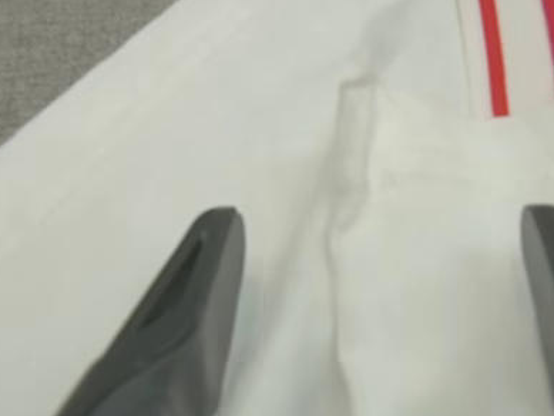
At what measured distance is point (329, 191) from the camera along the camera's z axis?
12.4 cm

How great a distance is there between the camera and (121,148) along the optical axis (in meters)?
0.14

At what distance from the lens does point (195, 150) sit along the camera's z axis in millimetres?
134

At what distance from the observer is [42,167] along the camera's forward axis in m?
0.13

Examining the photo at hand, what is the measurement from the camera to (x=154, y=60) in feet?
0.49

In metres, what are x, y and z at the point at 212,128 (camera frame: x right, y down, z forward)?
(-0.012, -0.015, 0.136)

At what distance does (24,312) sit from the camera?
0.12 m

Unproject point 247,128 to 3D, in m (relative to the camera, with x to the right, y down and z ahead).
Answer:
(-0.005, -0.015, 0.135)

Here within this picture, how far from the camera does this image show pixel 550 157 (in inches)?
4.82

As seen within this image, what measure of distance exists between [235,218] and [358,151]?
1.34 inches

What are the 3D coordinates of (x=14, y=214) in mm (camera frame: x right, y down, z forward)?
(-44, 1, 128)

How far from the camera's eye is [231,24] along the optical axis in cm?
15.2

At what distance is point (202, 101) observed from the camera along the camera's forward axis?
0.460 feet
